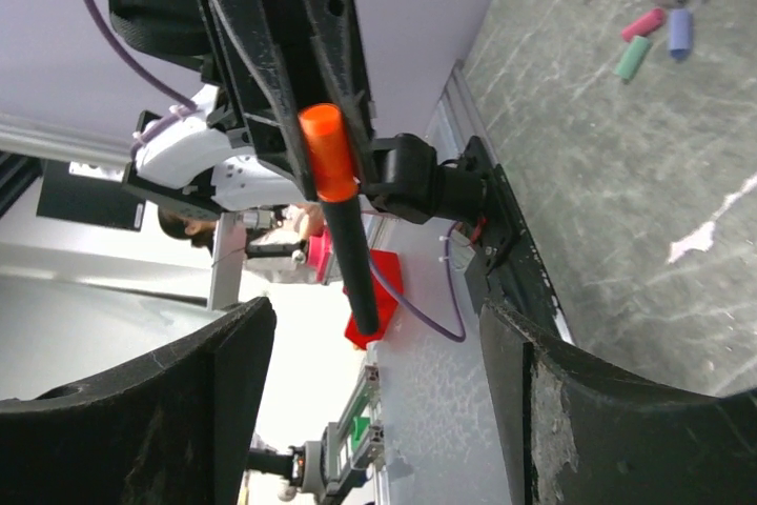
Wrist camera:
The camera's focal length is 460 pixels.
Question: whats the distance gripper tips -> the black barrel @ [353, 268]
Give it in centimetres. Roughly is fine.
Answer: roughly 5 cm

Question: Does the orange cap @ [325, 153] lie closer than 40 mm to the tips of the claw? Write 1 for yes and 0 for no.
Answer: 0

